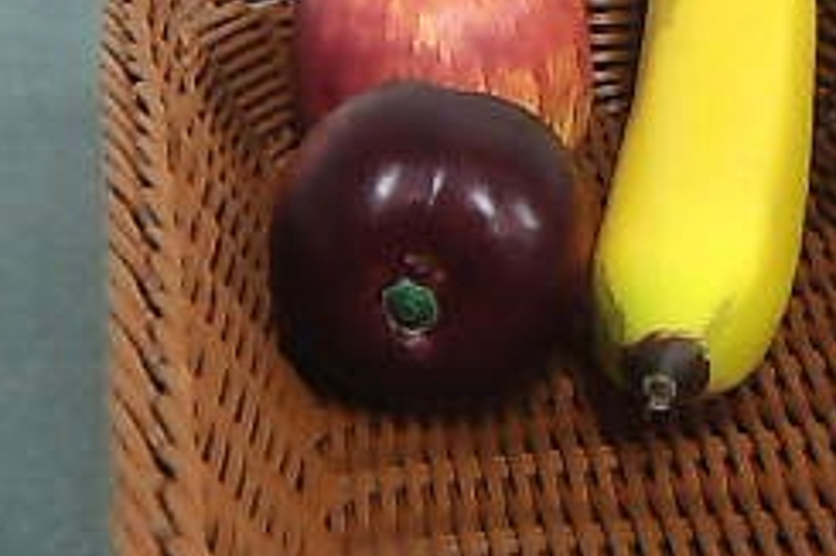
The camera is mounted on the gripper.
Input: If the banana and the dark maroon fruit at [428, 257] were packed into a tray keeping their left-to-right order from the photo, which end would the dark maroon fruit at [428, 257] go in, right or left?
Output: left
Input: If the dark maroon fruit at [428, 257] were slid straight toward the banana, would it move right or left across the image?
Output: right
